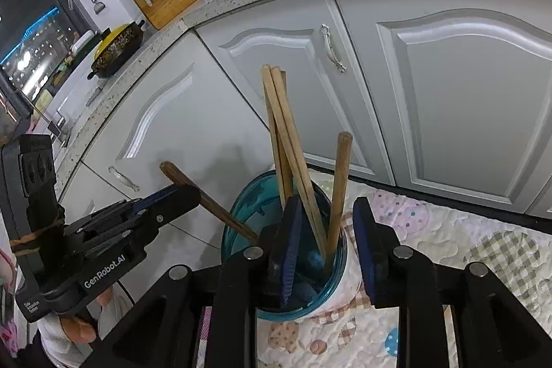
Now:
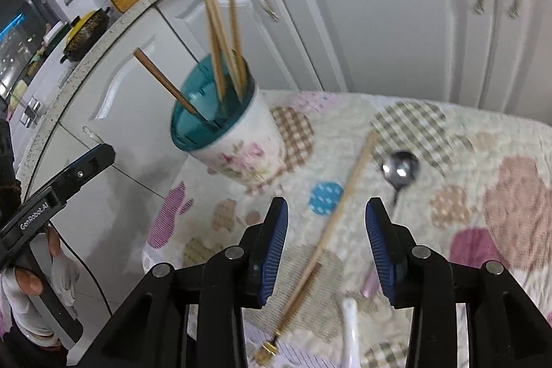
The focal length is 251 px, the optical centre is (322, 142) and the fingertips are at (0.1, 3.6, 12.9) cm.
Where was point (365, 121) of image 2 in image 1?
[458, 253]
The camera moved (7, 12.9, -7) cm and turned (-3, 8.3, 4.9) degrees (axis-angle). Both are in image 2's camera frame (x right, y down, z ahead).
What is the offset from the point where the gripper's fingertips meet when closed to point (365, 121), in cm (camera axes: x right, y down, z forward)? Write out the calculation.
Match in image 1: (458, 253)
Lens distortion: too large to triangulate
Estimated depth ≈ 32.4 cm
Right of the camera = (x - centre x) × depth / focal length = (365 - 322) × 32.4 / 251 = 5.6 cm
Down from the camera = (y - centre y) × depth / focal length = (121 - 142) × 32.4 / 251 = -2.7 cm
From the fingertips = (right, down, depth) - fingertips = (5.6, -2.7, 32.4) - (0.1, 3.6, 12.9) = (5.5, -6.3, 19.5) cm
Between the fingers? no
